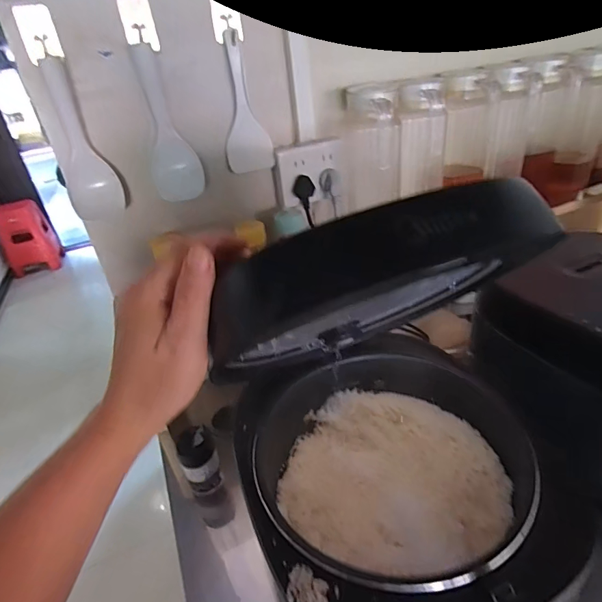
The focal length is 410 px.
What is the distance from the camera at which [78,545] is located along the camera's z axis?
243 mm

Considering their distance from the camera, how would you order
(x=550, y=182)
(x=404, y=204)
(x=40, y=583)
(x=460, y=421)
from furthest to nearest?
(x=550, y=182) → (x=460, y=421) → (x=40, y=583) → (x=404, y=204)

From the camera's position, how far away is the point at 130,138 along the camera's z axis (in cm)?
55.3

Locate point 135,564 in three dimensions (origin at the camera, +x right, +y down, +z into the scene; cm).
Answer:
(-48.4, 77.0, 120.9)

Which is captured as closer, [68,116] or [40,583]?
[40,583]

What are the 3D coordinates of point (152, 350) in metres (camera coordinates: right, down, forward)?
(-0.081, 0.027, 0.224)

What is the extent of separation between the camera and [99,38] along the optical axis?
491mm

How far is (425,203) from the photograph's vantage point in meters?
0.208

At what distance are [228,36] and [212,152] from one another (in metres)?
0.148

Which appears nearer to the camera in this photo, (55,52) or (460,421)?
(460,421)

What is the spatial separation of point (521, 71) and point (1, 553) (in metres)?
0.825

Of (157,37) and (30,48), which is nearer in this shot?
(30,48)

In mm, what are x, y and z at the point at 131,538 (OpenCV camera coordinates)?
(-501, 701, 1221)

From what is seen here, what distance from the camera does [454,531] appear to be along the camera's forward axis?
35.5 centimetres

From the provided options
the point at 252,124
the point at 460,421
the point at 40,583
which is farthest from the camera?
the point at 252,124

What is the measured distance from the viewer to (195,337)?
231 mm

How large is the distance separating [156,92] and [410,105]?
1.197 feet

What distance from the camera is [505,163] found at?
0.721 m

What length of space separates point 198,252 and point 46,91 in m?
0.419

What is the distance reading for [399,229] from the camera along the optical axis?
0.665 feet

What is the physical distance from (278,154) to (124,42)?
0.788 ft

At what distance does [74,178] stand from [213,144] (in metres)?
0.190

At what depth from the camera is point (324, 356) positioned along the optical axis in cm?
45.0
